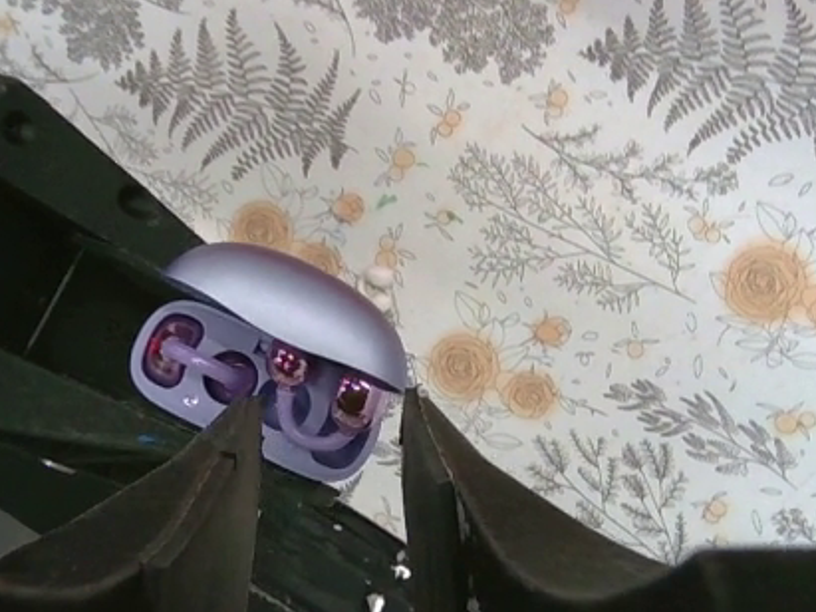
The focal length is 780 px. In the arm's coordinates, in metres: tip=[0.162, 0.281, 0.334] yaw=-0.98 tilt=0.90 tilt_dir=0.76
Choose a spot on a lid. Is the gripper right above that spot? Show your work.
Lid: pixel (304, 306)
Where the gripper would land: (366, 397)
Gap right in the picture ≈ -0.011 m
Gap up in the picture ≈ 0.022 m
Picture right, in the arm's axes = (cos(yaw), sin(yaw)) = (cos(-0.98), sin(-0.98)) = (0.557, -0.830)
Picture up, in the arm's axes = (-sin(yaw), cos(yaw)) = (0.830, 0.557)
Move = gap right × picture right + gap up × picture up = -0.011 × (0.557, -0.830) + 0.022 × (0.830, 0.557) = (0.012, 0.021) m
Goal = tip + move = (0.162, 0.281) + (0.012, 0.021) = (0.174, 0.302) m
Length of the move = √(0.012² + 0.021²) = 0.024 m
Lined up (within 0.02 m)? 0.024 ≥ 0.02, so no
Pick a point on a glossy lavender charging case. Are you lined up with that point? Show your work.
Glossy lavender charging case: pixel (269, 326)
Where the gripper would land: (366, 397)
Gap right in the picture ≈ -0.018 m
Gap up in the picture ≈ 0.017 m
Picture right, in the arm's axes = (cos(yaw), sin(yaw)) = (cos(-0.98), sin(-0.98)) = (0.557, -0.830)
Picture up, in the arm's axes = (-sin(yaw), cos(yaw)) = (0.830, 0.557)
Move = gap right × picture right + gap up × picture up = -0.018 × (0.557, -0.830) + 0.017 × (0.830, 0.557) = (0.004, 0.024) m
Goal = tip + move = (0.162, 0.281) + (0.004, 0.024) = (0.166, 0.305) m
Length of the move = √(0.004² + 0.024²) = 0.024 m
Lined up (within 0.02 m)? 0.024 ≥ 0.02, so no
